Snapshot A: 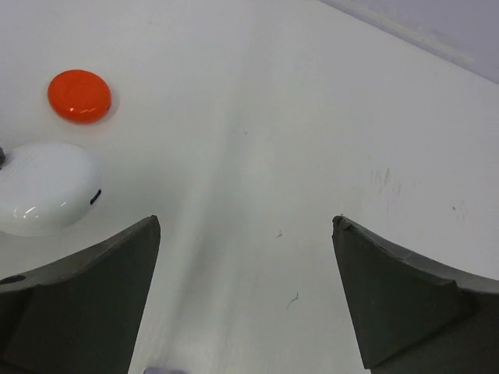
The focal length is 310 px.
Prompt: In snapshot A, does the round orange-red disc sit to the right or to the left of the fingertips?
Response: Left.

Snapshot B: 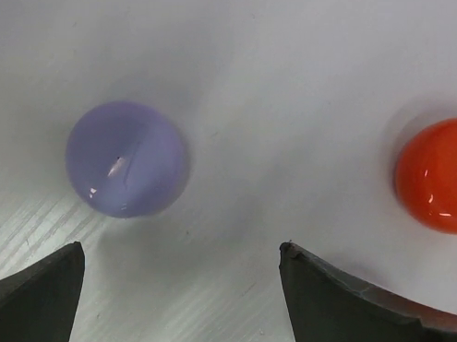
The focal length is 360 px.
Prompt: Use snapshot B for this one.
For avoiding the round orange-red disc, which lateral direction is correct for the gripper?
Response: Left.

